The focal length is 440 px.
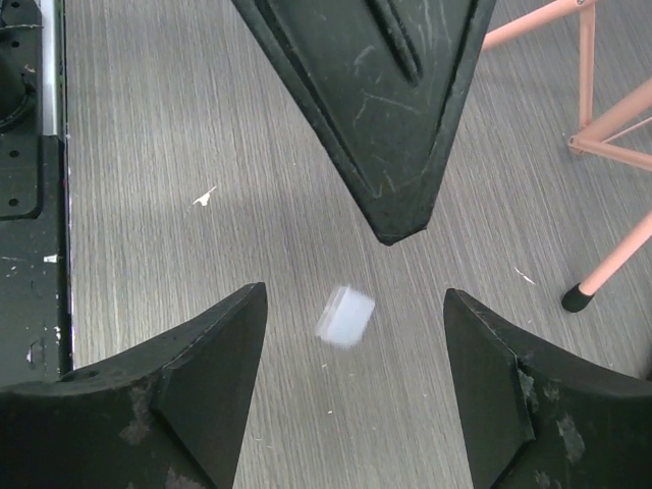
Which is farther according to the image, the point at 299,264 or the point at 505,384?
the point at 299,264

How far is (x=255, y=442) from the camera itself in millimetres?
321

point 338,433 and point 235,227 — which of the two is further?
point 235,227

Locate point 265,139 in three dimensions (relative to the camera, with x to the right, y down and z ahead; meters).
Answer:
(-0.053, -0.094, 0.397)

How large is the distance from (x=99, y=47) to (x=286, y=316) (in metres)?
0.287

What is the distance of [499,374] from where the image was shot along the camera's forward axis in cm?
8.5

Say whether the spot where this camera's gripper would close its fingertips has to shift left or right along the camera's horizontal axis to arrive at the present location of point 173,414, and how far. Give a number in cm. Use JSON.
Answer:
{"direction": "left", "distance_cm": 3.6}

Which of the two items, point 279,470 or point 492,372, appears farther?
point 279,470

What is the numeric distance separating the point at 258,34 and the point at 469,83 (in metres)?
0.043

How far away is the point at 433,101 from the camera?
9.1cm

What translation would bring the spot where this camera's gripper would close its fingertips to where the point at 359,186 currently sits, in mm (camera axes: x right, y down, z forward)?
(-1, -30, -51)

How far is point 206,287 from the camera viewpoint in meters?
0.349

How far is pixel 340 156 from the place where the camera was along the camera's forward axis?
0.313 feet

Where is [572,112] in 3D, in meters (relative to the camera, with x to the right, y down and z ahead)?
(0.273, -0.147, 0.467)

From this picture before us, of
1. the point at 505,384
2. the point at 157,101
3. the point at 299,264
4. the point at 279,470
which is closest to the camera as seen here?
the point at 505,384

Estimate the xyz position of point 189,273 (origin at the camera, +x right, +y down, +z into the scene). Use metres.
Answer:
(-0.105, 0.023, 0.351)

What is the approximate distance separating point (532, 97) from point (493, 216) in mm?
158

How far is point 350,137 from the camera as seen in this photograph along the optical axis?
0.095 m

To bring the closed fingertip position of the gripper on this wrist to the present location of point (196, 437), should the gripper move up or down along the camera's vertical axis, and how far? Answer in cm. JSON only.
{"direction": "down", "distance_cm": 2.2}

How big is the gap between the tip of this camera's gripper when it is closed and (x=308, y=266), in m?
0.219

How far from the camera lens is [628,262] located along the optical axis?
420 millimetres

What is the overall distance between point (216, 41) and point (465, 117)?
9.94 inches

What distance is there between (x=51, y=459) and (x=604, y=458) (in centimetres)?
6.9

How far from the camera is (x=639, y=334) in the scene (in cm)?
39.6

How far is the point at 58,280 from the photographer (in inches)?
13.15

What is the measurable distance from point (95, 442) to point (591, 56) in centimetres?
43.7

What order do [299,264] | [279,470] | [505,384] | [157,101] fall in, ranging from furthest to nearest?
[157,101], [299,264], [279,470], [505,384]
